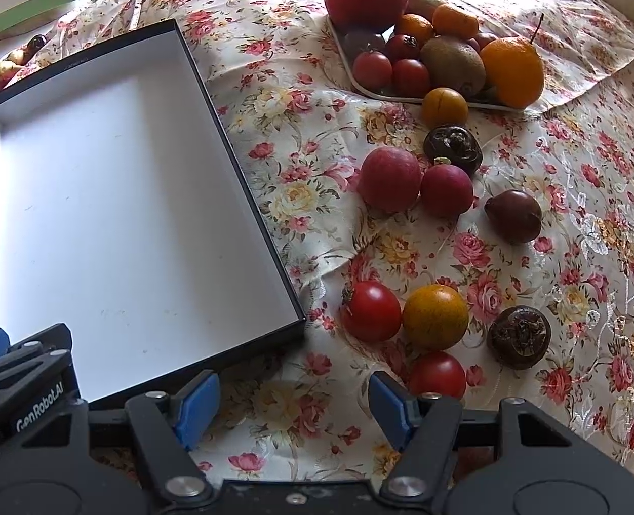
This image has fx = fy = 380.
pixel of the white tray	(390, 93)
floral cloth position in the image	(592, 217)
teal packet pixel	Not visible
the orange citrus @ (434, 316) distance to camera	7.8 inches
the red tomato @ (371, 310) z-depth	8.1 inches
